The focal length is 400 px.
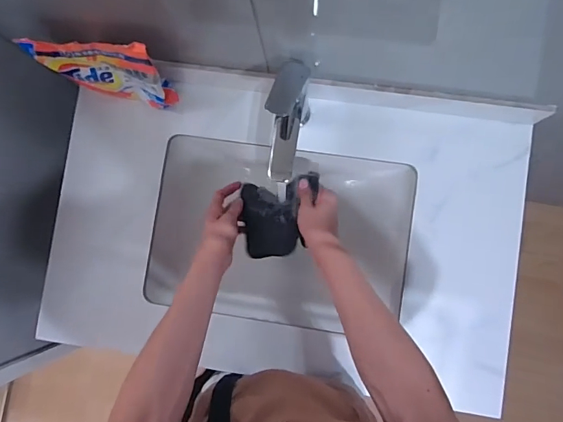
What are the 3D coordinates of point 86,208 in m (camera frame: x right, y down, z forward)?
(-0.344, -0.004, 0.709)

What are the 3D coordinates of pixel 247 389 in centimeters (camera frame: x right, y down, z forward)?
(-4.5, 23.7, 53.2)

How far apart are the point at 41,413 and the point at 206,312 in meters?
1.44

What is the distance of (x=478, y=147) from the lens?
68.0 cm

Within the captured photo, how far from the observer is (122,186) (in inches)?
27.89

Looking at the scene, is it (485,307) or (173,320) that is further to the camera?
(485,307)

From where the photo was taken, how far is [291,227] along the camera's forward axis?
649mm

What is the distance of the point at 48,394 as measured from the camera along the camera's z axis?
5.059 ft

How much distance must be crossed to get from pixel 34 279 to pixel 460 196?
2.589 ft

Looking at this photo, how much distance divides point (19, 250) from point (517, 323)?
2.31 meters

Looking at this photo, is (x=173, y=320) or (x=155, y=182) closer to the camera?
(x=173, y=320)

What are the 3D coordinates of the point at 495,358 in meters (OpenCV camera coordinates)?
(0.351, 0.241, 0.656)

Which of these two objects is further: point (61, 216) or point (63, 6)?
point (61, 216)

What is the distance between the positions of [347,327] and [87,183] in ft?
1.67

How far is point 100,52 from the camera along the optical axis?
567 mm

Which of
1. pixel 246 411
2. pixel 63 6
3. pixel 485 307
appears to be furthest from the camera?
pixel 485 307

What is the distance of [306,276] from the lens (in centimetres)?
74.5

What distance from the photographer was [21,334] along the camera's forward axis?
736 mm

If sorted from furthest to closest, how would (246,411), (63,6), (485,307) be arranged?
(485,307), (63,6), (246,411)

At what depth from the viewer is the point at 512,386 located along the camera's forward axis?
2196 millimetres

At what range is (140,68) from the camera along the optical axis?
0.58 m

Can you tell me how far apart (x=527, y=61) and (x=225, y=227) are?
1.845ft

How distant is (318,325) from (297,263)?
11.7 cm
